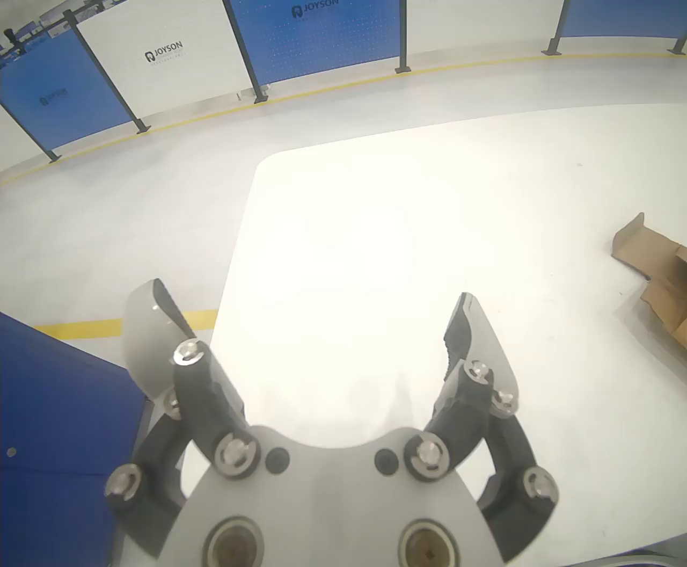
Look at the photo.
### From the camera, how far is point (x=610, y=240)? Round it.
28 centimeters from the camera.

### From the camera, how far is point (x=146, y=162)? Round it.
252 centimeters from the camera.

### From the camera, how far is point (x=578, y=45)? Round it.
209 centimeters from the camera.

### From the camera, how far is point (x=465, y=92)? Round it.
204 centimeters from the camera.

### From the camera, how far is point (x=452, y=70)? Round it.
233 centimeters from the camera.

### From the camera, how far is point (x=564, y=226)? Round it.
30 centimeters from the camera.

